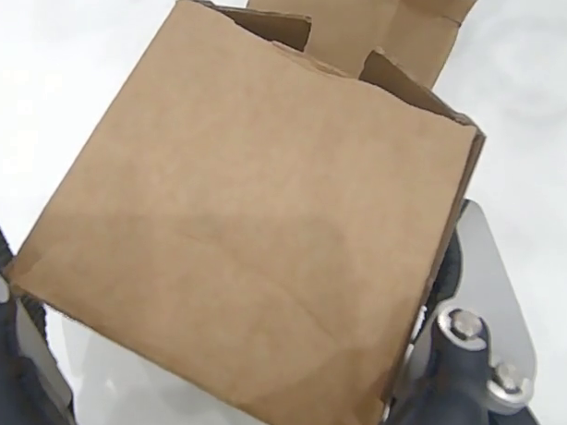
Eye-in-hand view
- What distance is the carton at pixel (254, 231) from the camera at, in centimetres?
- 9.4 centimetres
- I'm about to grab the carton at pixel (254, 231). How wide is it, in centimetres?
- 8.0 centimetres
